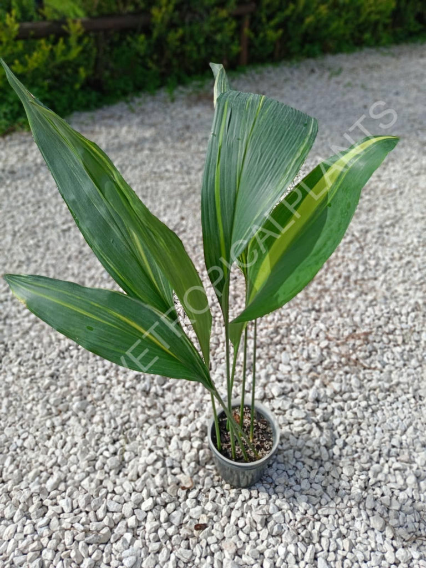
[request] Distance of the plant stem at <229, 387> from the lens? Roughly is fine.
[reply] 1.4 m
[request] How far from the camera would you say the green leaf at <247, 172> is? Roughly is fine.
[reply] 1.2 m
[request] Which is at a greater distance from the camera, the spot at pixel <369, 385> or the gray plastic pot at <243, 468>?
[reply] The spot at pixel <369, 385>
